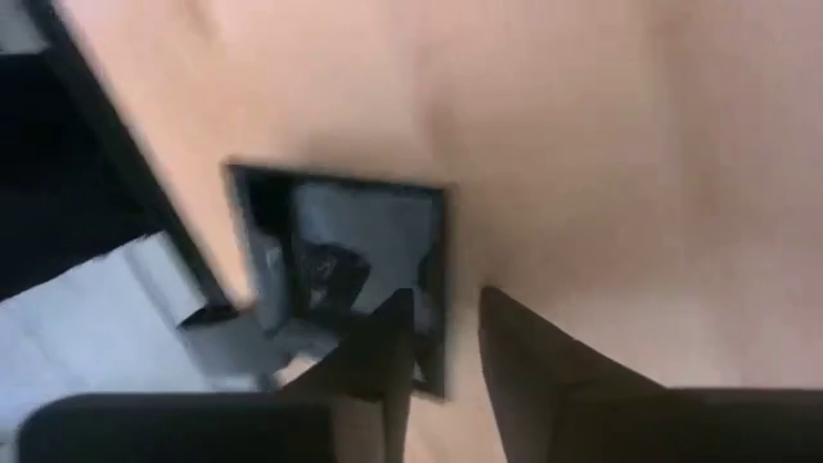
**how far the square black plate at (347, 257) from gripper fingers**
2.9 cm.

